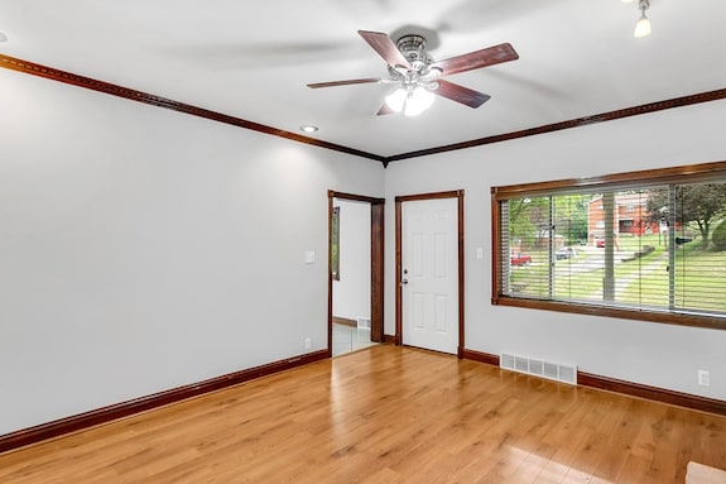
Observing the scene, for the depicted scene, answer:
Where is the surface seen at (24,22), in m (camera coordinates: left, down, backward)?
(1.89, -1.23, -2.26)

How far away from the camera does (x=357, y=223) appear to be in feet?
20.2

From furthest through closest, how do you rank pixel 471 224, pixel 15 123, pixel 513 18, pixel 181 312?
pixel 471 224, pixel 181 312, pixel 15 123, pixel 513 18

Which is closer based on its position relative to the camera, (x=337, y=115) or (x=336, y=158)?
(x=337, y=115)

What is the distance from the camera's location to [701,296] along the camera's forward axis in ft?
10.8

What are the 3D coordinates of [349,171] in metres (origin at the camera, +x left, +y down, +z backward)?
(0.17, -0.89, -4.99)

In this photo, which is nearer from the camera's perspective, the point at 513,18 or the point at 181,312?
the point at 513,18

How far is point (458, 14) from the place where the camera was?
213 centimetres

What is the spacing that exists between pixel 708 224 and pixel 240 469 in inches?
158

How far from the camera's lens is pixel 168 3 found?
2076mm

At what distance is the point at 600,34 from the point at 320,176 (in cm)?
304

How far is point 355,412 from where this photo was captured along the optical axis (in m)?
3.19

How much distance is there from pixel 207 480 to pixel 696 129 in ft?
14.5

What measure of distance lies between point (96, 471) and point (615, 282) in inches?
170

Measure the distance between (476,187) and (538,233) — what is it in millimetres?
858

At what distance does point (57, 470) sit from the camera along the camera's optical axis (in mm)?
2396

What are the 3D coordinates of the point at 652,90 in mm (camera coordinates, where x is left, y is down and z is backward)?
(-2299, -1203, -3131)

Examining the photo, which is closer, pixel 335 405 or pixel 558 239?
pixel 335 405

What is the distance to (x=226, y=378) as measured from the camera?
3.74 meters

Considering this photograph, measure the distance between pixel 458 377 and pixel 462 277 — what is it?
3.85 feet

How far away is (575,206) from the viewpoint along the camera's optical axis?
395 cm

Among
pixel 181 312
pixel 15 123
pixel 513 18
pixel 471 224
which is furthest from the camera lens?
pixel 471 224

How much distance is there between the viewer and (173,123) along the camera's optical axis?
3.45m
